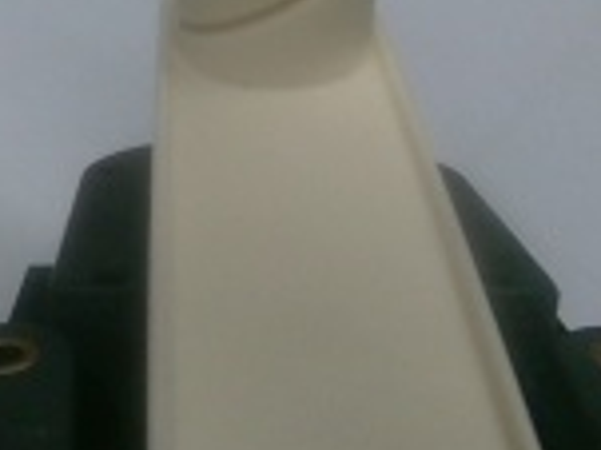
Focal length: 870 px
How far is the spot at column 352, row 404 from where the picture was taken? Use a full sentence.
The spot at column 352, row 404 sits 74 mm from the camera.

Work out how far the spot at column 523, row 420 is from the camera's viewpoint. Use a full sentence.
From the viewpoint of this photo, the spot at column 523, row 420 is 73 mm away.

Tell me the distance between the camera and the spot at column 109, row 113. Use a full sentence.
Relative to the camera, the spot at column 109, row 113 sits at a depth of 246 mm.

how far away is the spot at column 193, row 352 from the spot at column 109, row 113
Use a full sentence.
The vector from the spot at column 109, row 113 to the spot at column 193, row 352 has a length of 181 mm.

From the camera, how far is the spot at column 1, row 420? Use a full sentence.
The spot at column 1, row 420 is at a depth of 63 mm.

Distance between the spot at column 1, row 420 and the spot at column 352, row 404 please
Reply in plain English.
Straight-line distance, the spot at column 1, row 420 to the spot at column 352, row 404: 29 mm.

Please report the distance between the lens and the spot at column 193, row 352. Use a full sentence.
The camera sees the spot at column 193, row 352 at a depth of 77 mm.

distance from camera to the spot at column 551, row 396? Use a full sentence.
The depth at the spot at column 551, row 396 is 75 mm.

